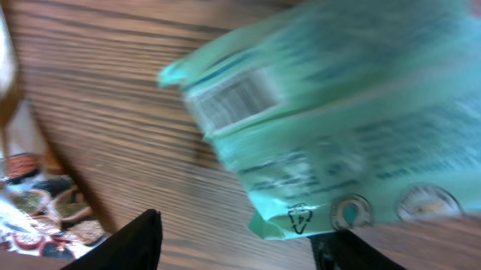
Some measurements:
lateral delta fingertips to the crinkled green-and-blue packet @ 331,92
Right 0.028 metres.
